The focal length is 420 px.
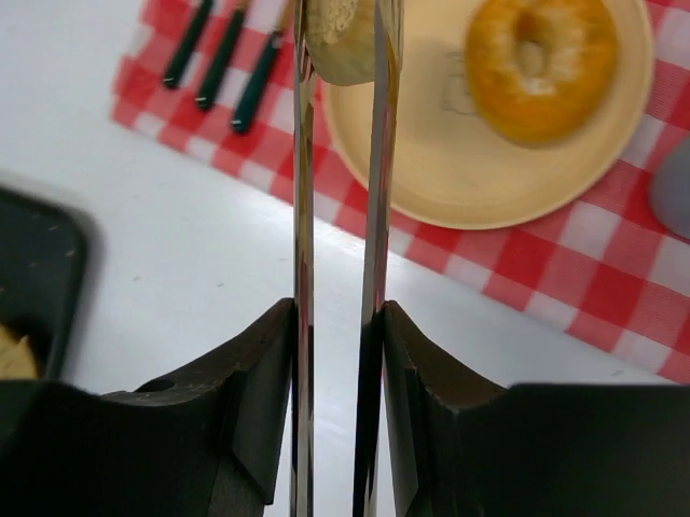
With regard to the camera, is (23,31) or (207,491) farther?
(23,31)

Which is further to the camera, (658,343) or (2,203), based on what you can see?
(2,203)

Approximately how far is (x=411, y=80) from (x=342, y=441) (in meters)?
0.266

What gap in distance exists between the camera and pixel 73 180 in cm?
38.0

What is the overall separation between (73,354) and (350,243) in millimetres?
277

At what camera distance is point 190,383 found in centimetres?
7.6

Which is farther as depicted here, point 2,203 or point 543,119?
point 2,203

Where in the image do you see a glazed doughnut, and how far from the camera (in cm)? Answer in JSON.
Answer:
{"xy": [539, 65], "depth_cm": 24.6}

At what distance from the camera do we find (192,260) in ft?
1.140

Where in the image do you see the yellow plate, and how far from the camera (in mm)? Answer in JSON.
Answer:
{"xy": [453, 162], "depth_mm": 286}

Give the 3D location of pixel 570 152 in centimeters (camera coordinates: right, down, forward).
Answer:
(13.5, -6.5, 26.3)

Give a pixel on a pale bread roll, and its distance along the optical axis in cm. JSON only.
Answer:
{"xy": [340, 39], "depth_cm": 15.2}

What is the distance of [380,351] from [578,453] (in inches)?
4.06

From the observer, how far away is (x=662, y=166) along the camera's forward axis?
238mm

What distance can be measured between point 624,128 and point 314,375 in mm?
261

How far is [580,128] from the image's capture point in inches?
10.30

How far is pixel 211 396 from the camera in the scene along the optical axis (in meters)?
0.067

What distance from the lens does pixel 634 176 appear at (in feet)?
0.859

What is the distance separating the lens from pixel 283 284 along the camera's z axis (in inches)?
12.88

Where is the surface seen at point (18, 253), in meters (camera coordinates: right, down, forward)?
(-0.317, -0.002, 0.395)
